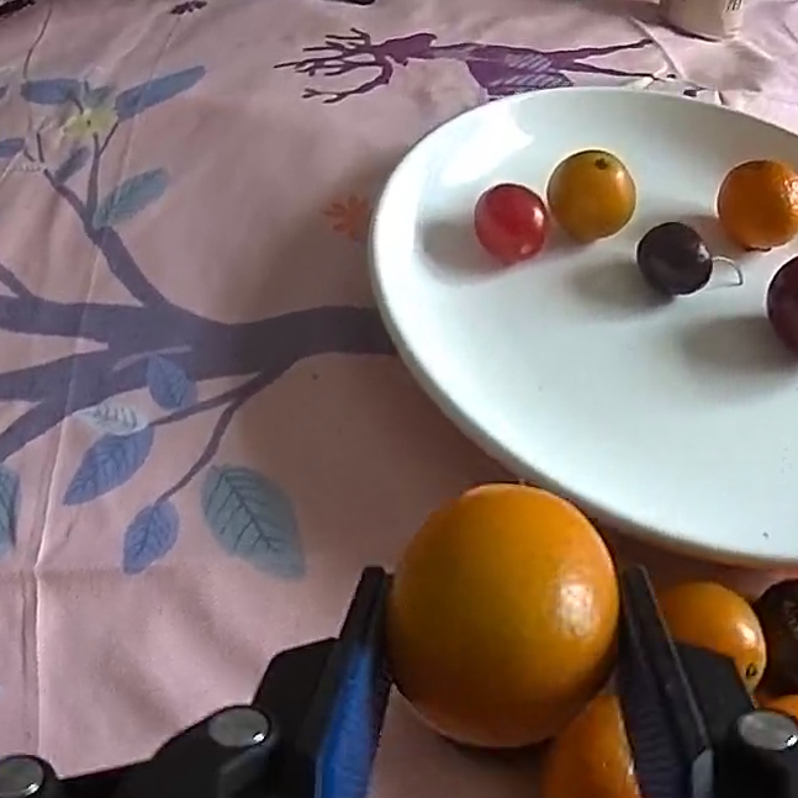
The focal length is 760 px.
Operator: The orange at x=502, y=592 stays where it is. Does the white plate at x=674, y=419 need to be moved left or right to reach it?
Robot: left
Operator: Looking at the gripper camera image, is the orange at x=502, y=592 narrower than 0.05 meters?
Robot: Yes.
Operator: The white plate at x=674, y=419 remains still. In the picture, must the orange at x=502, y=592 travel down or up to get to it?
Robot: up
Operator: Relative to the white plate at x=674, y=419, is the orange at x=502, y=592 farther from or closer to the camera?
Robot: closer
